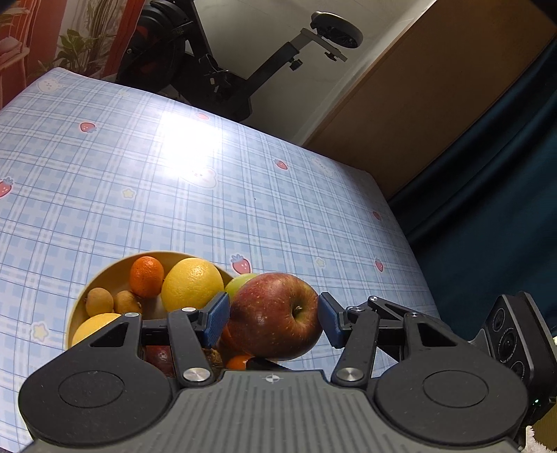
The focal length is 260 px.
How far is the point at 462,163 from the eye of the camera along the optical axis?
1.925 ft

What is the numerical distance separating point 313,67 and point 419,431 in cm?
135.7

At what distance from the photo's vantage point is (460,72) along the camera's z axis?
17.91 inches

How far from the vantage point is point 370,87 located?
56.8cm

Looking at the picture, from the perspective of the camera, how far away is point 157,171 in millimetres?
318

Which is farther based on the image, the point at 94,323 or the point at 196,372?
the point at 94,323

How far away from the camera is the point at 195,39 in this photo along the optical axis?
806 mm

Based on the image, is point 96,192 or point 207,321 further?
point 96,192

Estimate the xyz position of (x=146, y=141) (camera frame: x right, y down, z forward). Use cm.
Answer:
(-18.9, -14.1, 33.6)

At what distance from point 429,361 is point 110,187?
33.2 centimetres

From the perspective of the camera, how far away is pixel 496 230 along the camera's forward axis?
1.493 feet

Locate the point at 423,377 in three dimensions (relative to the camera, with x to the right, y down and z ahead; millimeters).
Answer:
(39, 37, 52)

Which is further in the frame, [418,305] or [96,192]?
[418,305]

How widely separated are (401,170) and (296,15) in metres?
0.912

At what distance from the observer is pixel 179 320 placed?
0.089 m

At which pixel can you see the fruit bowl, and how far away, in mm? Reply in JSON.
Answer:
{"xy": [104, 275], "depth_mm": 191}

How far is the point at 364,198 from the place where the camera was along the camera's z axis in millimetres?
612

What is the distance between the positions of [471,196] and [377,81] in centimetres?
39.5
